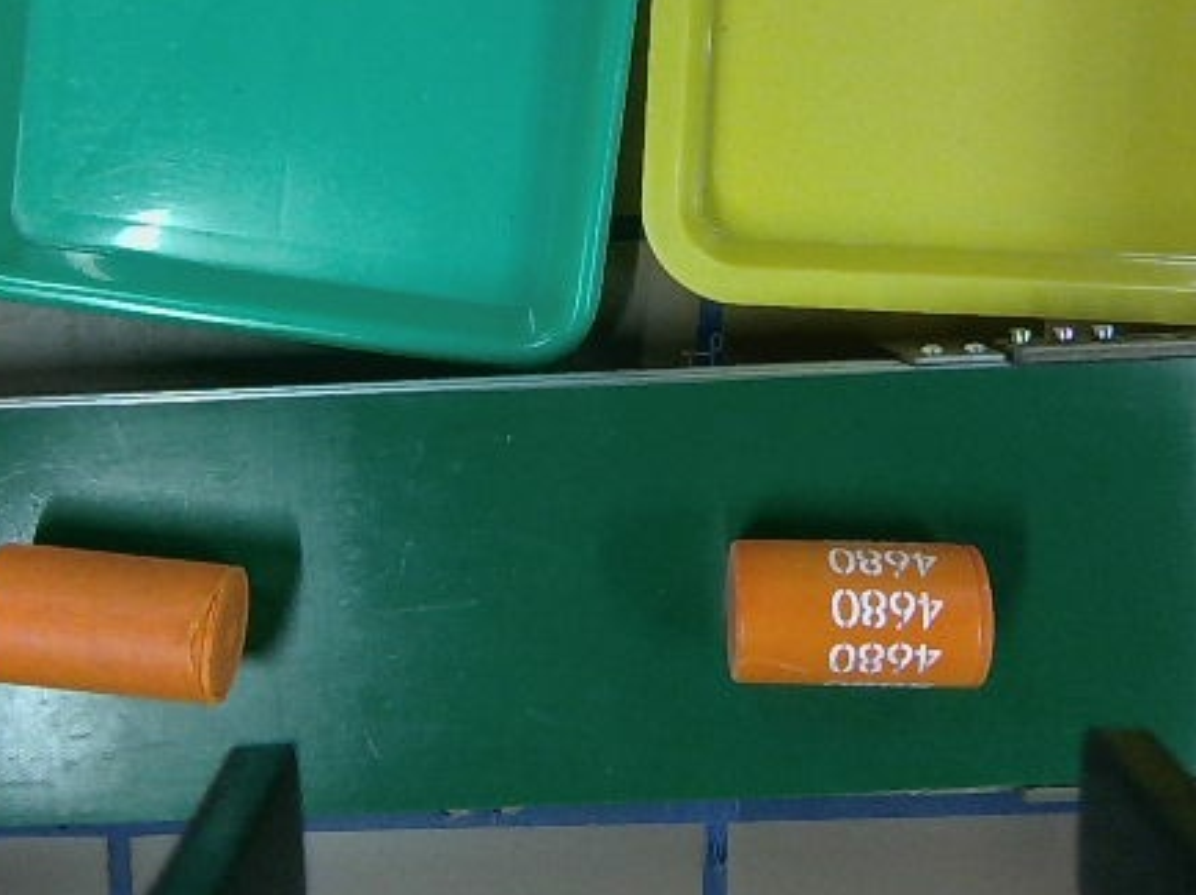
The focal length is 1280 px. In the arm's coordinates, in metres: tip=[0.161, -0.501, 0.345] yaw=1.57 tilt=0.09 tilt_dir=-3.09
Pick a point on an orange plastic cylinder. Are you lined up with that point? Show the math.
Orange plastic cylinder: pixel (822, 612)
Going straight down, the gripper lands at: (629, 454)
Gap right in the picture ~ 0.061 m
Gap up in the picture ~ -0.050 m
Picture right, in the arm's axes = (cos(yaw), sin(yaw)) = (cos(1.57), sin(1.57)) = (0.001, 1.000)
Picture up, in the arm's axes = (-sin(yaw), cos(yaw)) = (-1.000, 0.001)
Move = gap right * picture right + gap up * picture up = 0.061 * (0.001, 1.000) + (-0.050) * (-1.000, 0.001) = (0.050, 0.061) m
Goal = tip + move = (0.161, -0.501) + (0.050, 0.061) = (0.211, -0.440) m
Length of the move = sqrt(0.050**2 + 0.061**2) = 0.079 m
Lined up (within 0.02 m)? 0.079 >= 0.02, so no
